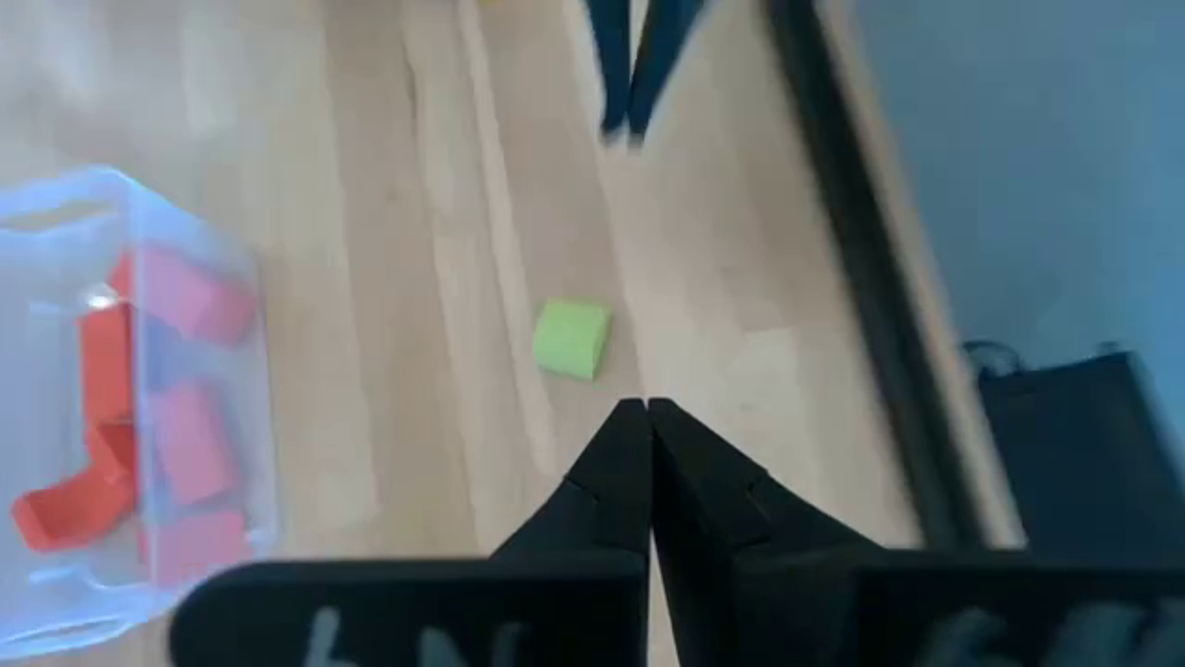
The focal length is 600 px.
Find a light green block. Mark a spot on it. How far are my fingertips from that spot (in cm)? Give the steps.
Where the fingertips would meet: pixel (648, 435), depth ≈ 10.9 cm
Light green block: pixel (574, 323), depth ≈ 28.8 cm
Forward = object depth − fingertip depth = 28.8 − 10.9 = 17.9 cm
Right of the fingertips ≈ -1.8 cm
Down from the fingertips ≈ -2.3 cm
Total distance = √(forward² + right² + down²) = √(17.9² + (-1.8)² + (-2.3)²) = 18.1 cm
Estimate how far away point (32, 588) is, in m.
0.30
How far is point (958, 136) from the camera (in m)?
1.06
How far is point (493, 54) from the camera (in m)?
0.33
